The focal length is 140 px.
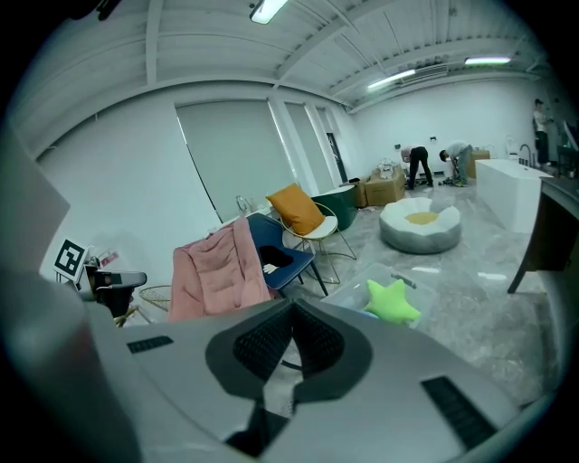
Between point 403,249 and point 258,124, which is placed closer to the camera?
point 403,249

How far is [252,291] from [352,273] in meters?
0.98

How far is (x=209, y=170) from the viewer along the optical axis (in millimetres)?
1405

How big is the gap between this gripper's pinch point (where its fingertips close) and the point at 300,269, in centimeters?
80.7

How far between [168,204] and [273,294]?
1328 mm

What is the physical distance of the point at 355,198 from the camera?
2.36 m

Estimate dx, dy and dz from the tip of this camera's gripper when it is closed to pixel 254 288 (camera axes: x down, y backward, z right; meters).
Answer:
(0.187, -0.447, -0.159)

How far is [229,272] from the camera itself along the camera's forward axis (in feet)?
2.75

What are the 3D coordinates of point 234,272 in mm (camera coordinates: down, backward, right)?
(256, -827, -379)

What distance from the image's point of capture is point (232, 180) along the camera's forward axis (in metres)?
1.60

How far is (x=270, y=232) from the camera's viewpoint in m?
1.16

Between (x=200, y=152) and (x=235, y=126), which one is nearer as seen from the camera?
(x=200, y=152)

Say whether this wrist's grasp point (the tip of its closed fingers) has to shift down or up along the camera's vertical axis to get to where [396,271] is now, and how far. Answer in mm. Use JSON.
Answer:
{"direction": "down", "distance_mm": 181}

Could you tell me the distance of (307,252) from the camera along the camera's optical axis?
1022 millimetres

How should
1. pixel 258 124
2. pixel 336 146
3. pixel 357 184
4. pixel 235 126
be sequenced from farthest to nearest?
1. pixel 336 146
2. pixel 357 184
3. pixel 258 124
4. pixel 235 126

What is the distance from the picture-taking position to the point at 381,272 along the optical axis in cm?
76.5

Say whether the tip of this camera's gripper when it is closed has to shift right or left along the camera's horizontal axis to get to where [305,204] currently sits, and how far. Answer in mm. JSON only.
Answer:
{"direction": "right", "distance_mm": 122}

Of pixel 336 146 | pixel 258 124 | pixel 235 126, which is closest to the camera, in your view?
pixel 235 126

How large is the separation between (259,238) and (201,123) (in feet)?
5.61

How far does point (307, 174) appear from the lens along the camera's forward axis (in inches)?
89.12

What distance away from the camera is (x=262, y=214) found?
1172 millimetres

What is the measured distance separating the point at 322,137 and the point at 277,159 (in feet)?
4.50

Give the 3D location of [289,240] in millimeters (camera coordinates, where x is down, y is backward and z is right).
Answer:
(85, -1478, -46)

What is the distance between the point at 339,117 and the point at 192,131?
358.7cm

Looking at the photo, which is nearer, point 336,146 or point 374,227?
point 374,227

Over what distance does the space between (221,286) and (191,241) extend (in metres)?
0.77

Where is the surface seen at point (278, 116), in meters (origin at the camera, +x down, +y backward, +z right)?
(-2.009, -1.915, -0.259)
